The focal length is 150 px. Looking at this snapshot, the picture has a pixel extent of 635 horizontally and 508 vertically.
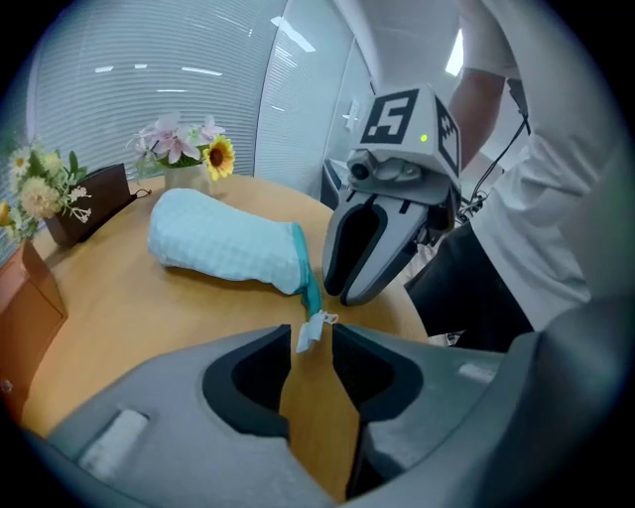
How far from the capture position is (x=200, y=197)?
0.505ft

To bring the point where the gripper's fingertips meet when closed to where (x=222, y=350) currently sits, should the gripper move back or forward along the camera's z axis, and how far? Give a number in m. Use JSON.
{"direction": "back", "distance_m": 0.057}

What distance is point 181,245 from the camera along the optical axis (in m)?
0.113

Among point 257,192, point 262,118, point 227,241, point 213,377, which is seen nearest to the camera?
point 213,377

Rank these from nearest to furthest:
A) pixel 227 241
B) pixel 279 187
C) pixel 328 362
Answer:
pixel 328 362
pixel 227 241
pixel 279 187

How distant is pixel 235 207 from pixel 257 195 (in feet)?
0.296

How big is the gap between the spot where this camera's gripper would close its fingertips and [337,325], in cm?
1.8

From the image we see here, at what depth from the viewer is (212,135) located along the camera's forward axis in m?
0.223

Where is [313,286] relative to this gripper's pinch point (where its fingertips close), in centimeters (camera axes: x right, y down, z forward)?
(-1.1, -1.7, 4.5)

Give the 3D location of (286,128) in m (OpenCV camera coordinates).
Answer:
(-0.236, -0.996, 0.993)

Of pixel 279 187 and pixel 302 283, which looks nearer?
pixel 302 283

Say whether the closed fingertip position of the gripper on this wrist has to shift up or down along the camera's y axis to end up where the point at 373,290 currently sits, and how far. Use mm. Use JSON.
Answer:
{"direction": "up", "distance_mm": 23}

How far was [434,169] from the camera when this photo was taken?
0.084 meters

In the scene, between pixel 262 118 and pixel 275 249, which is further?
pixel 262 118

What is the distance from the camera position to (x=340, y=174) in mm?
1202

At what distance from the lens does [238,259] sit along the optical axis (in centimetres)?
13.9

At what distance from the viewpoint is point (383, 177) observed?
0.115m

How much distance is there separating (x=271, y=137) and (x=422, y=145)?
1.221 metres

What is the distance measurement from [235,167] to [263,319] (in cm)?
103.2

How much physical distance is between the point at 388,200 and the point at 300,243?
0.122 metres

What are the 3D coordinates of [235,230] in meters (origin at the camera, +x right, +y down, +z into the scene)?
(-0.090, -0.024, 0.157)

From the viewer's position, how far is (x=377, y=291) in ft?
0.387

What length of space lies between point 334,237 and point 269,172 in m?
1.212

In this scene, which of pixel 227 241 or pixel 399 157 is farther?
pixel 227 241

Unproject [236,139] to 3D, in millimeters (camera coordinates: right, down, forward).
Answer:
(-476, -680, 715)

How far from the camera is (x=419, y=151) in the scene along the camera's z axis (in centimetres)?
7.5

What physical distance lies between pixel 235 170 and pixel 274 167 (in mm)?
384
